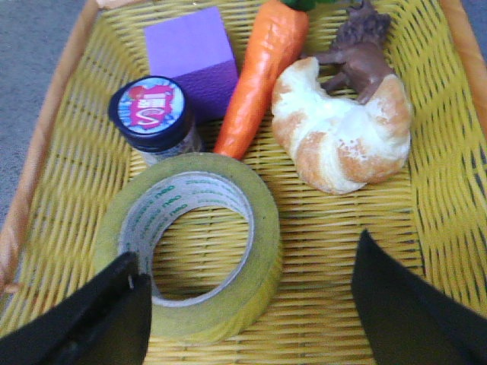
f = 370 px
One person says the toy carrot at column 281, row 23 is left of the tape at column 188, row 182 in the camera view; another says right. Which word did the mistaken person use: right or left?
Left
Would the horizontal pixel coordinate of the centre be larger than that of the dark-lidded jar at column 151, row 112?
Yes
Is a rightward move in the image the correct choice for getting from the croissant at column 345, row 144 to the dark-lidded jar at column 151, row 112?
No
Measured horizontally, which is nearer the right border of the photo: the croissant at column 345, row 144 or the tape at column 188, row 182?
The croissant
